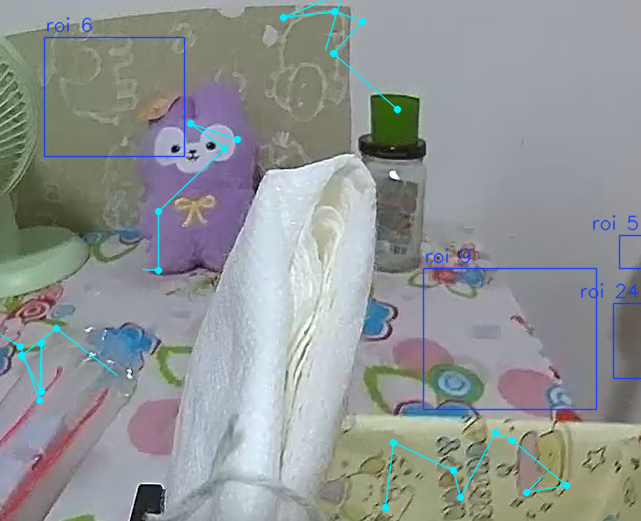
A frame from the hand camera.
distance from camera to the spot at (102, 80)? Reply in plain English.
Maybe 66.9 cm.

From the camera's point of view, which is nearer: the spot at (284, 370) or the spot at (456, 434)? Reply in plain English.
The spot at (284, 370) is closer to the camera.

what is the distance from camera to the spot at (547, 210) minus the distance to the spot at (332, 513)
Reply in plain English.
About 48.2 cm.

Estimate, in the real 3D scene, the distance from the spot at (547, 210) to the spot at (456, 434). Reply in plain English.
Just about 58.2 cm.

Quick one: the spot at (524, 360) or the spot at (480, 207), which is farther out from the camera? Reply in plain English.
The spot at (480, 207), by depth.

